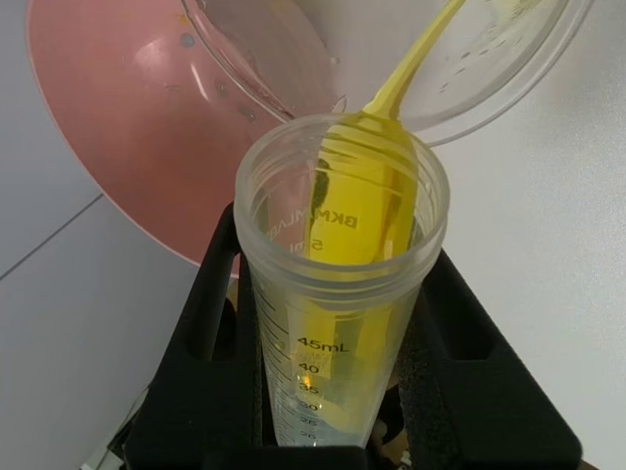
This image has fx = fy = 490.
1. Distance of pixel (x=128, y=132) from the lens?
25.3 centimetres
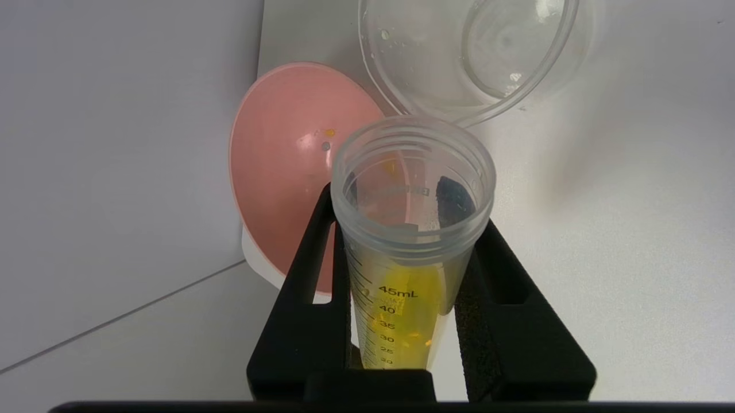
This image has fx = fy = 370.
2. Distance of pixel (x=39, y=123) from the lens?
22.2 centimetres
